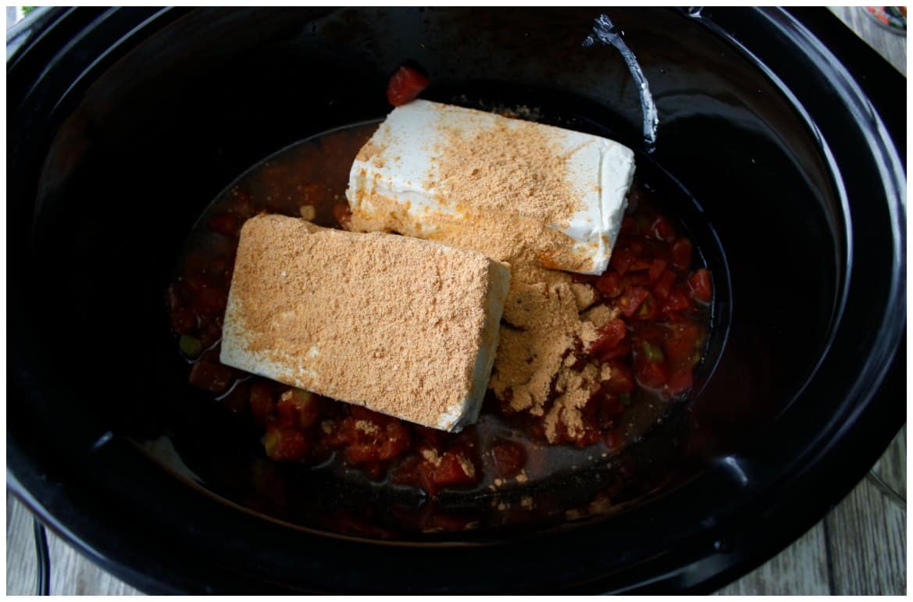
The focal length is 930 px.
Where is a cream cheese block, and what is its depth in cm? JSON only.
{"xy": [365, 319], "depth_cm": 37.1}
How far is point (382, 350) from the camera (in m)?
0.370
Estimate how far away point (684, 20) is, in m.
0.368
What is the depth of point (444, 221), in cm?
39.5
